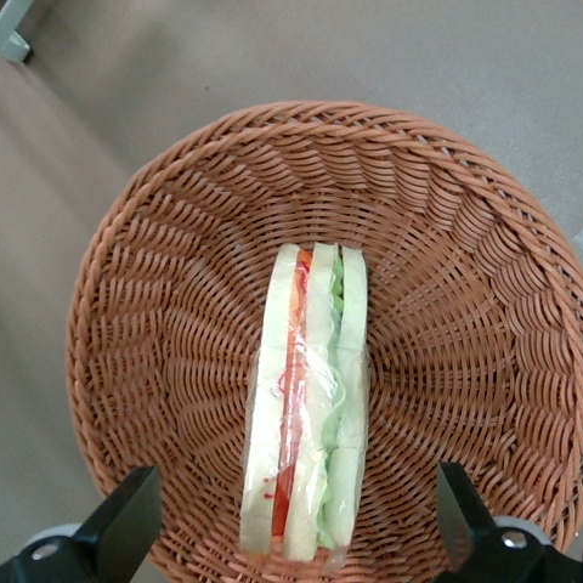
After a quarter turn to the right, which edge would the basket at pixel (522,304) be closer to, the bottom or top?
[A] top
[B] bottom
B
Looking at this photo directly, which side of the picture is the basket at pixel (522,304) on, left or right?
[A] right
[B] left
A
